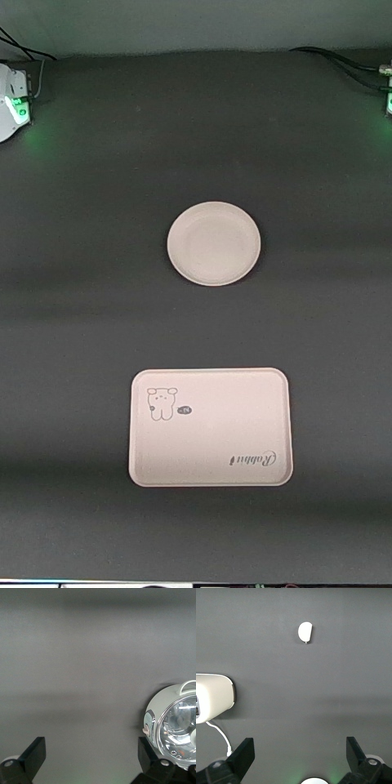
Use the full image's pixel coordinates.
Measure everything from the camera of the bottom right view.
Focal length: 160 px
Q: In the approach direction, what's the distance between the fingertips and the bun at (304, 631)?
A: 38.5 cm
